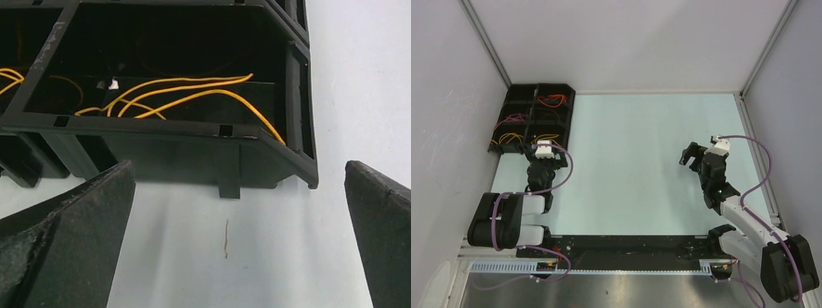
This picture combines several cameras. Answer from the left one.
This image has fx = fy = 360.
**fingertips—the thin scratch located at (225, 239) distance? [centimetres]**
10.0

